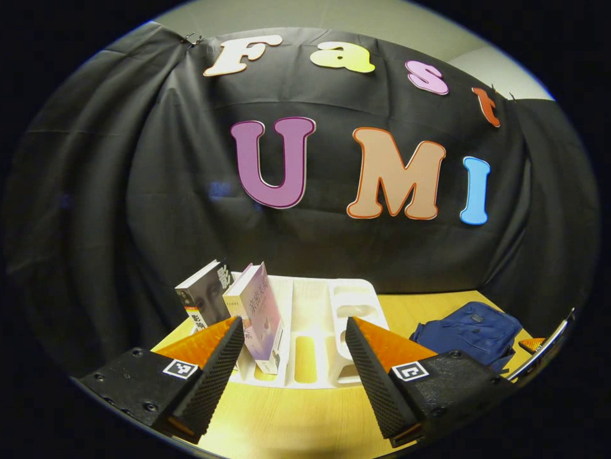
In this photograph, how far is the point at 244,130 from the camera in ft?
1.81

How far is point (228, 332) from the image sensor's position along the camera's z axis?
0.362 ft

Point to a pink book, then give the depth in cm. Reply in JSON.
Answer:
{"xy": [260, 315], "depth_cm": 33.8}

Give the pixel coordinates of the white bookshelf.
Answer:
[330,319]

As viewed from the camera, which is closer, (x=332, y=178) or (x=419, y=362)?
(x=419, y=362)

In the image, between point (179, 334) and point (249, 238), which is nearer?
point (179, 334)

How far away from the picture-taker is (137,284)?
0.53m

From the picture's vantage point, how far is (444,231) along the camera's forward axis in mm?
609

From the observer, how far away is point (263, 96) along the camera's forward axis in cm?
51.4

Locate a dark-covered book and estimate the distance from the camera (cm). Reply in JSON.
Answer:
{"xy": [203, 300], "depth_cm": 29.0}

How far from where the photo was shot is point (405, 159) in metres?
0.53

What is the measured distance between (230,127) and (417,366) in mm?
728

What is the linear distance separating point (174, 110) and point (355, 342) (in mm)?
863

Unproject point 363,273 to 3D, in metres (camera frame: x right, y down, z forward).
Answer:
(0.207, 0.178, 0.691)

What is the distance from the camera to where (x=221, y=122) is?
1.802 feet

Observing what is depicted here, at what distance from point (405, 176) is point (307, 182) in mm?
305

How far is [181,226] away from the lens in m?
0.62

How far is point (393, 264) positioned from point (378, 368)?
0.66 m

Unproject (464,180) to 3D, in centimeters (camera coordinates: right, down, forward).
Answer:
(56.5, -20.1, 54.1)

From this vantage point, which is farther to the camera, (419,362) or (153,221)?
(153,221)
